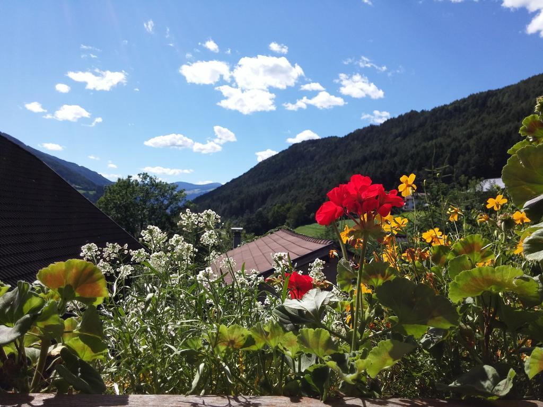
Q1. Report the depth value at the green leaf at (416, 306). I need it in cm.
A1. 51.1 centimetres

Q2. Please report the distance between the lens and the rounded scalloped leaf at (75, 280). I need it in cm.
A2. 52.8 centimetres

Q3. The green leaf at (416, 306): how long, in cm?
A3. 9.6 centimetres

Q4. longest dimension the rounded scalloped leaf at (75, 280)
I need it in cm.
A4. 8.0 centimetres

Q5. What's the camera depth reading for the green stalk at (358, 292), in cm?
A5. 52.1 centimetres

